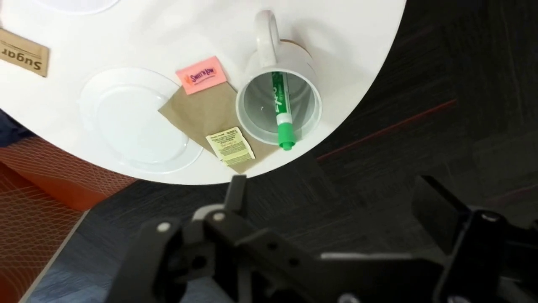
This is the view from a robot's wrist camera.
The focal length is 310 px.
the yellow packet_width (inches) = 2.2
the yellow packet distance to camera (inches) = 18.9
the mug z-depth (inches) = 12.7
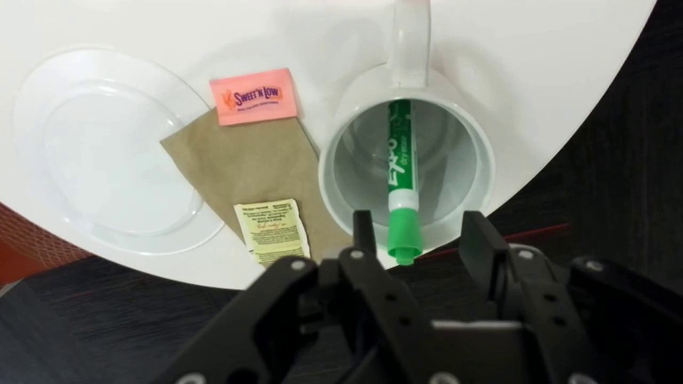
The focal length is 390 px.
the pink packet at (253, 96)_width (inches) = 1.4
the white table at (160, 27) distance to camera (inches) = 10.8
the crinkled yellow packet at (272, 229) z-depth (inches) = 13.6
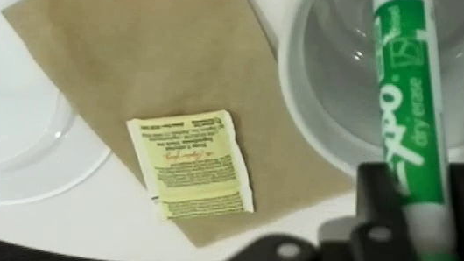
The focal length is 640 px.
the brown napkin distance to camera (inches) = 12.3
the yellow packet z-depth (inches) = 13.4
